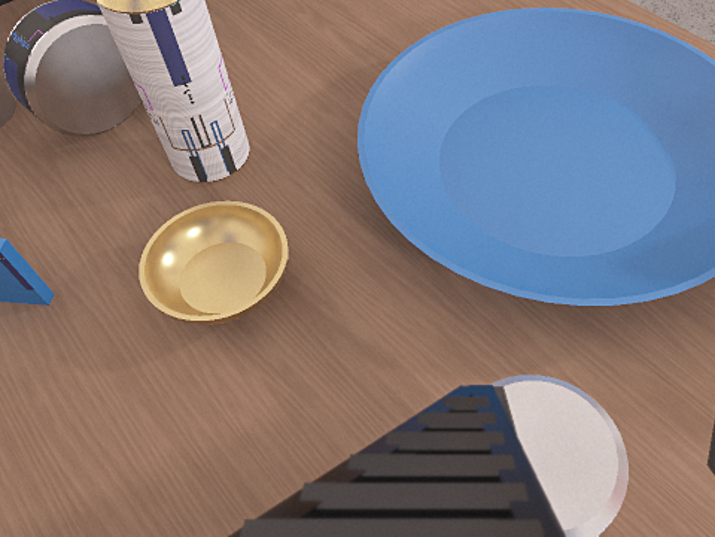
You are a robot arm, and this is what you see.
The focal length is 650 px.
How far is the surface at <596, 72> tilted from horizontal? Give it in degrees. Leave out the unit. 27
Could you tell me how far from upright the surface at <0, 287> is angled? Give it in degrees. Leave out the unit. 0
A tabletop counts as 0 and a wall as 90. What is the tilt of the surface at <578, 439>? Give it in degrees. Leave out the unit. 0
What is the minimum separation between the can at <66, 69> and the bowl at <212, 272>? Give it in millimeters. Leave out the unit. 119
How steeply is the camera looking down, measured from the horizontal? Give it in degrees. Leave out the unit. 55
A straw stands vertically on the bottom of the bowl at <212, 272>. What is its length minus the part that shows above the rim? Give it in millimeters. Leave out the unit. 20
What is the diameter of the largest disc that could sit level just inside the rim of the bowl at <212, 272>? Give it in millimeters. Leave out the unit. 78
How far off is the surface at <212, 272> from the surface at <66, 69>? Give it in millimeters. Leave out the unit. 165
